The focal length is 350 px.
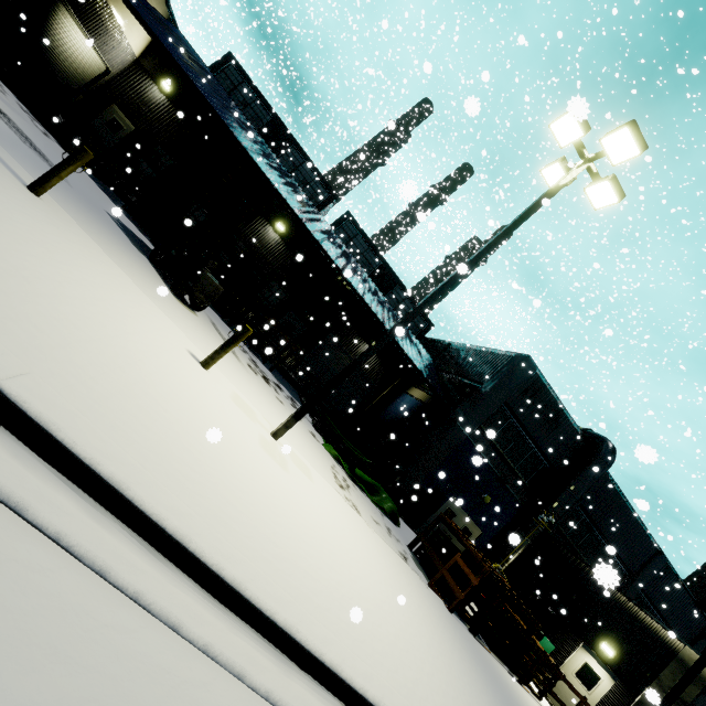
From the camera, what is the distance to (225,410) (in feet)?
20.1

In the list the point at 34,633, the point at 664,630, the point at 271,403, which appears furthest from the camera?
the point at 664,630

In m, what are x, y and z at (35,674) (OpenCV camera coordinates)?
(-1.50, 1.52, 1.67)

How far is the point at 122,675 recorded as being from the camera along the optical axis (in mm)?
1987

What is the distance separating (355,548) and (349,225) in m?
22.9

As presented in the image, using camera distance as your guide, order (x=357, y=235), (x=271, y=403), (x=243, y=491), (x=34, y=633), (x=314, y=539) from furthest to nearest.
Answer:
(x=357, y=235)
(x=271, y=403)
(x=314, y=539)
(x=243, y=491)
(x=34, y=633)

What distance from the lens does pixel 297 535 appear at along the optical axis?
15.4 feet

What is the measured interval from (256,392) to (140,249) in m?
6.22

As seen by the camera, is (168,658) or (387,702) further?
(387,702)

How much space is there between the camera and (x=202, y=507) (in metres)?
3.32

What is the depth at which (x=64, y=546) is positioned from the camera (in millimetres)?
2221

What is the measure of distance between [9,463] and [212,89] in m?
20.2

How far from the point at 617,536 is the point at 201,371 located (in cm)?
2557

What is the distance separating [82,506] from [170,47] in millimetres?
19244

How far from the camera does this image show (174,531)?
276cm

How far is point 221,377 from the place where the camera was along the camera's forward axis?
24.5 ft

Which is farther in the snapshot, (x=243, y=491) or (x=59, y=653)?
(x=243, y=491)

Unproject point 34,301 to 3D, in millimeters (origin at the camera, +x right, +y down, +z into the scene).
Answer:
(-3170, -511, 3516)

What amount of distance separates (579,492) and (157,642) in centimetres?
2126

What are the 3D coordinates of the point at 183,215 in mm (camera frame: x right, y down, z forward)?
(-7787, -6316, 16234)

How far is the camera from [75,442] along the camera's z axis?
100 inches

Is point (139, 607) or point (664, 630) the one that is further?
point (664, 630)

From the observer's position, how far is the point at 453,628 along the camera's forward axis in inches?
338
